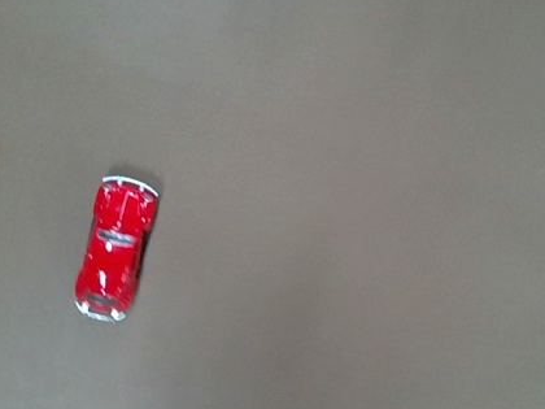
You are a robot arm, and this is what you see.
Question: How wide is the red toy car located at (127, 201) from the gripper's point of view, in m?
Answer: About 0.042 metres.

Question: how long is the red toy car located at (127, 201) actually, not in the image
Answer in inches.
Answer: About 4.7 inches.

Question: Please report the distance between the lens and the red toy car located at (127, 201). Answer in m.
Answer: About 0.385 metres.

